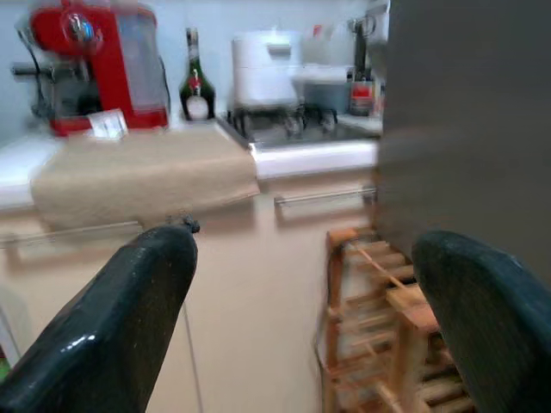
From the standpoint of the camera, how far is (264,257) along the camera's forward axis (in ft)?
2.194

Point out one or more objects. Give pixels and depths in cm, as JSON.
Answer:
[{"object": "red machine", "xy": [95, 69], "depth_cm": 76.9}]

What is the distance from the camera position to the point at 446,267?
0.084m

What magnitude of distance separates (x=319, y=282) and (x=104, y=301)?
69.8 centimetres

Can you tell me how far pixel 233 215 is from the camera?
0.617 meters

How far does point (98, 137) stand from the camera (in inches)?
30.49

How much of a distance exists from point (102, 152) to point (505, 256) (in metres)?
0.674

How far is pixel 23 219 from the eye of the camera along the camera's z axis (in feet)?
1.694

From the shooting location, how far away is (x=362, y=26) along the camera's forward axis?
99.2 centimetres

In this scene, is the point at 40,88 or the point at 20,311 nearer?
the point at 20,311

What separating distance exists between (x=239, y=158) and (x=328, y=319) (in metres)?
0.407

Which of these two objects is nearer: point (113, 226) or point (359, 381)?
point (113, 226)

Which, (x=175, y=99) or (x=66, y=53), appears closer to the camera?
(x=66, y=53)

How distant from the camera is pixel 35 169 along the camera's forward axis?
541mm

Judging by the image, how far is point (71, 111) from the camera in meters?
0.826

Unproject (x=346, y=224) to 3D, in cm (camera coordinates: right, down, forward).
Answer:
(14.0, 3.8, 69.8)

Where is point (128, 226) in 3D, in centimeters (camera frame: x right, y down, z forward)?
(-23.7, 3.3, 56.2)

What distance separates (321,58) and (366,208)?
0.496 metres
